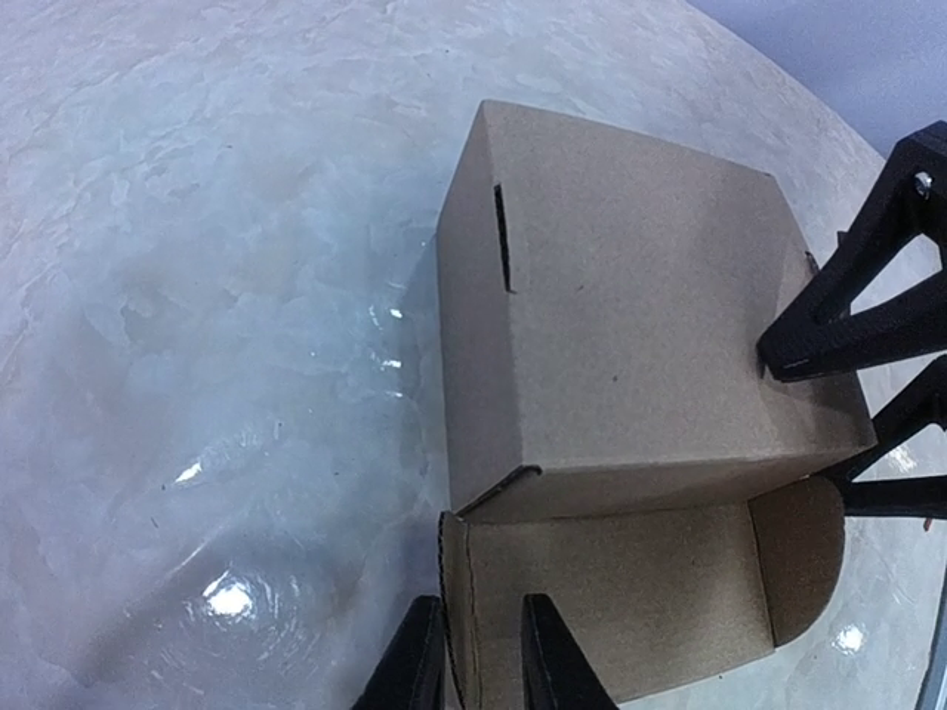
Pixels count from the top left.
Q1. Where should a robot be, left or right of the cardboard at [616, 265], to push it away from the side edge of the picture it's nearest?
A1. right

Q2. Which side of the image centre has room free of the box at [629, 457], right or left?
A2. left

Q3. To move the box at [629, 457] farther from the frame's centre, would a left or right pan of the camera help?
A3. left

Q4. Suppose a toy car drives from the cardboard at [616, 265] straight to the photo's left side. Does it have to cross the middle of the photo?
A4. yes

